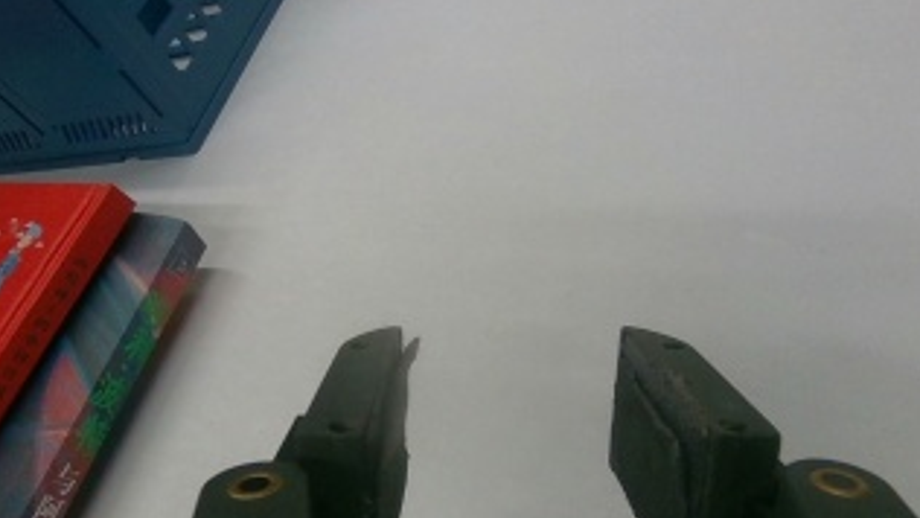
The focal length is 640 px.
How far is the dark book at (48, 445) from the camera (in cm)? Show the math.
Physical size ≈ 3.0 cm
Edges: (7, 419), (88, 471)
Size in the image = √((88 − 7)² + (471 − 419)²) = 96 px
Depth = focal length × physical size / size in the image = 640 × 3.0 / 96 = 20.0 cm
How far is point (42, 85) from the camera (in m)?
0.28
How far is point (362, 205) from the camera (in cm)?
23.9
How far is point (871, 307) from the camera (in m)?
0.16
